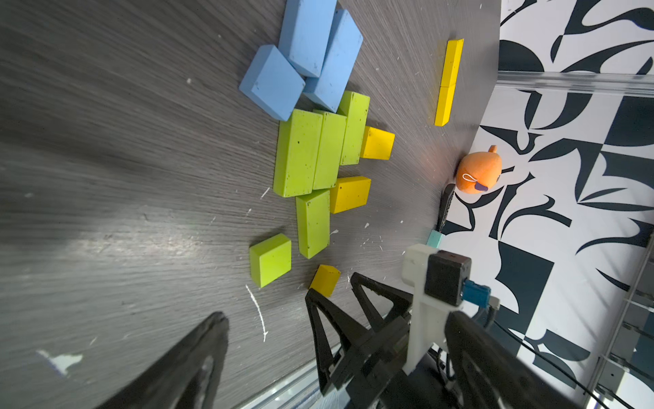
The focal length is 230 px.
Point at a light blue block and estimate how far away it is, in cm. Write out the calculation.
Position in the image: (325, 88)
Endpoints: (318, 103), (353, 20)
Span in pixels = sqrt((353 - 318)^2 + (103 - 20)^2) = 90 px
Actual span ≈ 6.3 cm
Depth = focal length * actual span / span in pixels = 230 * 6.3 / 90 = 16.1 cm
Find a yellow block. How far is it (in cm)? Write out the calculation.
Position in the image: (348, 195)
Endpoints: (350, 177), (350, 209)
Span in pixels = 209 - 177 = 32 px
Actual span ≈ 3.3 cm
Depth = focal length * actual span / span in pixels = 230 * 3.3 / 32 = 23.7 cm
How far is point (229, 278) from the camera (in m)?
0.17
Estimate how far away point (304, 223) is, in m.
0.20
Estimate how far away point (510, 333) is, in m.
0.61
